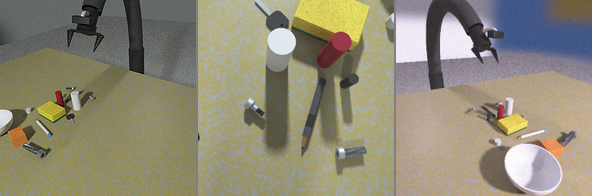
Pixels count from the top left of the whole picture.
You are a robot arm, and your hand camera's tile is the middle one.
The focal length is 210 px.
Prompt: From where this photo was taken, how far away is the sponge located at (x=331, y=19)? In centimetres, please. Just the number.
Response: 28.7

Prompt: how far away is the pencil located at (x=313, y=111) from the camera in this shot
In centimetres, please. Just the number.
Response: 28.3

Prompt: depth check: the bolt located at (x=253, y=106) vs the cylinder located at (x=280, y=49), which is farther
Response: bolt

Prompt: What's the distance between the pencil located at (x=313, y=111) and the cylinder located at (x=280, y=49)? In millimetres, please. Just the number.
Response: 97

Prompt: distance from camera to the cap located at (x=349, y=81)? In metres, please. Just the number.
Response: 0.276

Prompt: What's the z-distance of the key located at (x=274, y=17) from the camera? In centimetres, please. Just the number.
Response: 30.3

